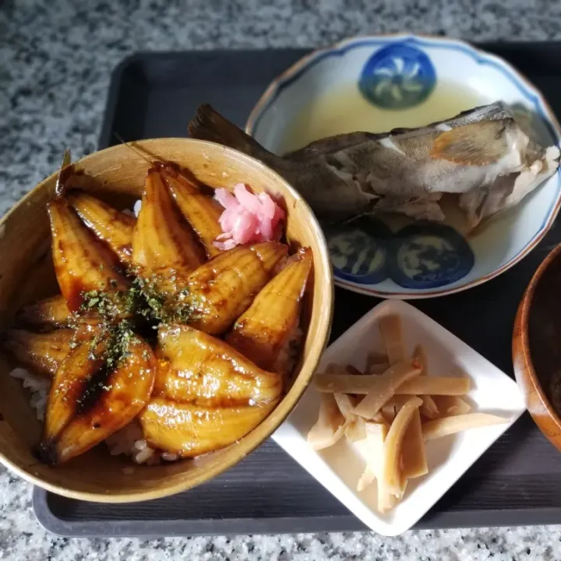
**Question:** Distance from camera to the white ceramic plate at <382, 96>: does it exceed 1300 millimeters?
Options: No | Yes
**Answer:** No

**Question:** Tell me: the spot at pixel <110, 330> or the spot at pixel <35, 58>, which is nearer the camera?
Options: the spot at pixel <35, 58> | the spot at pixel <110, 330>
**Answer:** the spot at pixel <110, 330>

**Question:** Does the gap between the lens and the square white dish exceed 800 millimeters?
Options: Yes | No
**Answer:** No

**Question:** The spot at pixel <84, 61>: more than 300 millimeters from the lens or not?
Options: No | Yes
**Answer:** Yes

